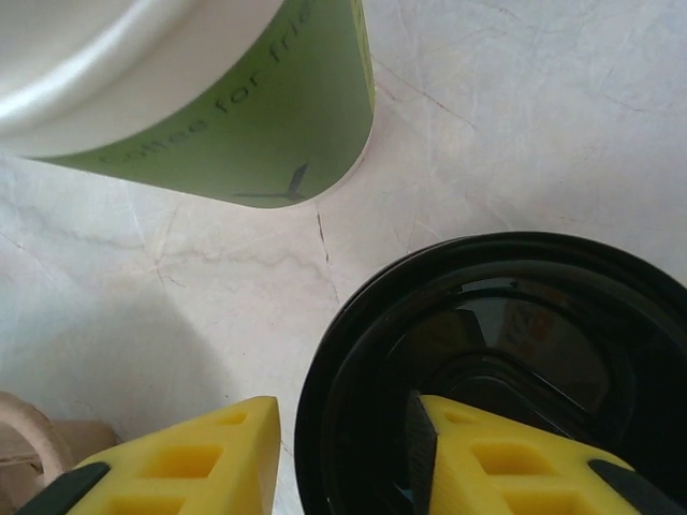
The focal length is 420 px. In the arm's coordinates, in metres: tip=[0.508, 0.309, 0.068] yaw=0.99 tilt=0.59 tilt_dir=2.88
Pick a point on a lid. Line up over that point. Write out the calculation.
Lid: pixel (503, 343)
Spot straight below the gripper: (361, 397)
Offset right in the image: about 0.038 m
Offset up in the image: about 0.014 m
Image right, in the arm's axes = (cos(yaw), sin(yaw)) = (cos(0.99), sin(0.99)) = (0.549, 0.836)
Image up, in the arm's axes = (-sin(yaw), cos(yaw)) = (-0.836, 0.549)
Move = offset right * image right + offset up * image up = 0.038 * (0.549, 0.836) + 0.014 * (-0.836, 0.549) = (0.009, 0.039) m
Target = tip + move = (0.508, 0.309) + (0.009, 0.039) = (0.517, 0.348) m
Length of the move = sqrt(0.009^2 + 0.039^2) = 0.040 m
Lined up before the move (within 0.02 m)? 0.040 >= 0.02, so no
